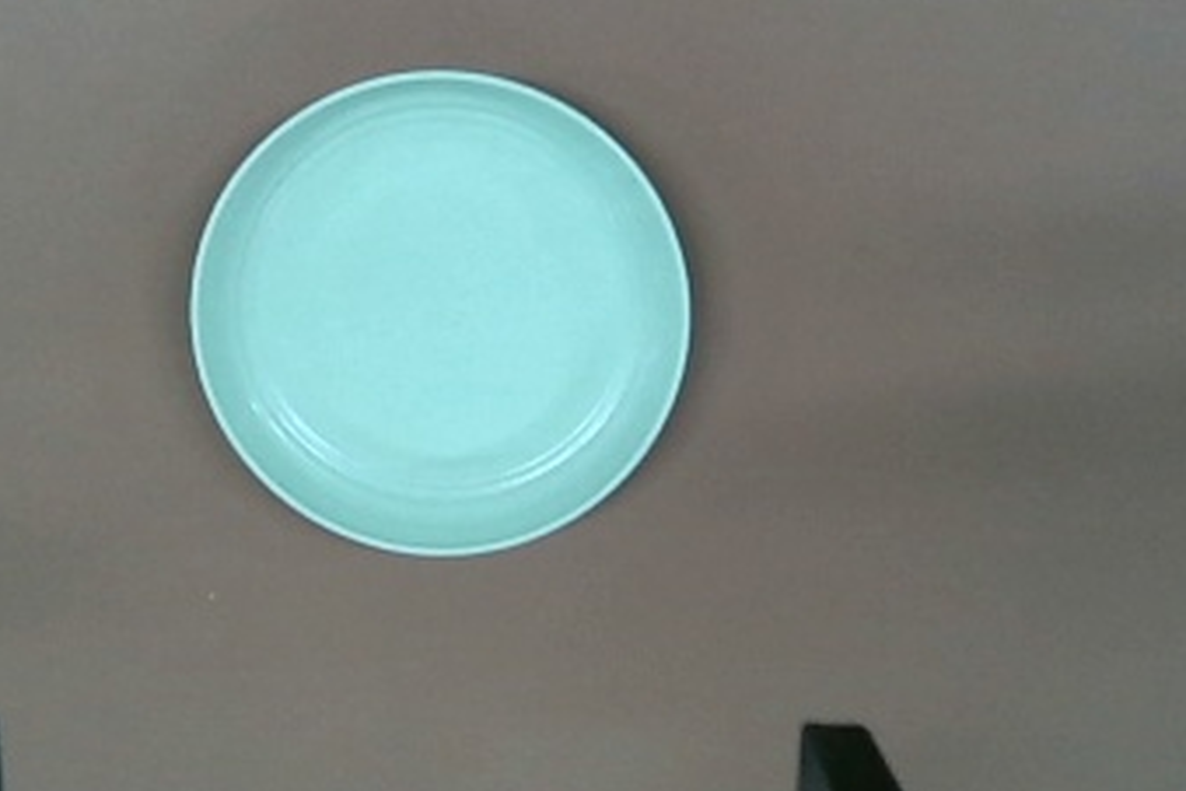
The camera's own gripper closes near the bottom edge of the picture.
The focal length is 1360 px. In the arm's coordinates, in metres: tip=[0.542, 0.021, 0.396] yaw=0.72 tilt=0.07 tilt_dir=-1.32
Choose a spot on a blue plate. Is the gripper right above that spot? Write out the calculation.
Blue plate: at (442, 274)
Spot straight below the gripper: (496, 234)
Gap right in the image ≈ -0.022 m
Gap up in the image ≈ -0.016 m
Image right, in the arm's axes = (cos(yaw), sin(yaw)) = (cos(0.72), sin(0.72)) = (0.752, 0.659)
Image up, in the arm's axes = (-sin(yaw), cos(yaw)) = (-0.659, 0.752)
Move = gap right × image right + gap up × image up = -0.022 × (0.752, 0.659) + (-0.016) × (-0.659, 0.752) = (-0.006, -0.027) m
Goal = tip + move = (0.542, 0.021) + (-0.006, -0.027) = (0.536, -0.006) m
Length of the move = √((-0.006)² + (-0.027)²) = 0.028 m
Lined up (within 0.02 m)? 0.028 ≥ 0.02, so no
